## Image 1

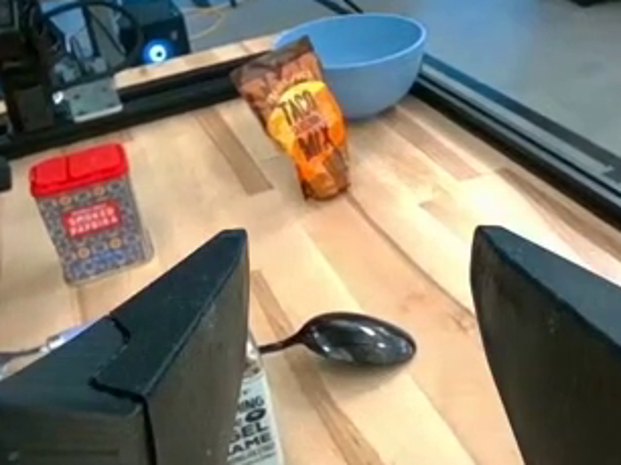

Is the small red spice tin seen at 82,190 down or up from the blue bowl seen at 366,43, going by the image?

down

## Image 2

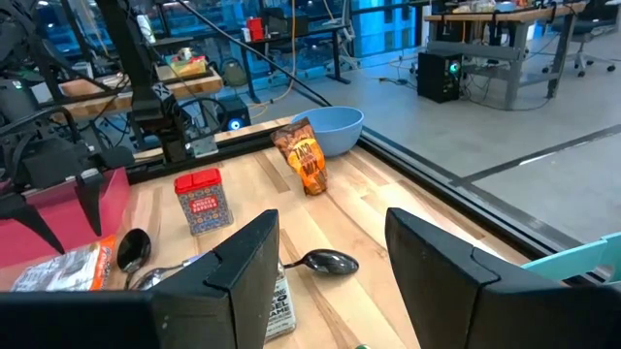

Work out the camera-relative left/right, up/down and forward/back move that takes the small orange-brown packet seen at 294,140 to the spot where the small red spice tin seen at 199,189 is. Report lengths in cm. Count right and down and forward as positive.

[-13.1, 7.6, -6.5]

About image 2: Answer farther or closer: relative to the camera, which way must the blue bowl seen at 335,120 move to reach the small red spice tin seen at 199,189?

closer

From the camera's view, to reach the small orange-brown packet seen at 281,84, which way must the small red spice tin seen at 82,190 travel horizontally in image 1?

right

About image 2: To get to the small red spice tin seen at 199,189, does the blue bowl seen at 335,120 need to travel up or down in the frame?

down

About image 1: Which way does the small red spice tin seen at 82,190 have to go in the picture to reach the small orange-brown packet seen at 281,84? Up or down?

up

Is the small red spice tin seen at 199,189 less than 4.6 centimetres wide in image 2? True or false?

false

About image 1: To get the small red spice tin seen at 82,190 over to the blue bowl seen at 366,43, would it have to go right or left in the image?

right

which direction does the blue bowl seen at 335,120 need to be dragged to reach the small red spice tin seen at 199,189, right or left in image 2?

left

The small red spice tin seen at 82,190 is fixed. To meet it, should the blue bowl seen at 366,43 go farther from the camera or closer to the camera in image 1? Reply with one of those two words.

closer

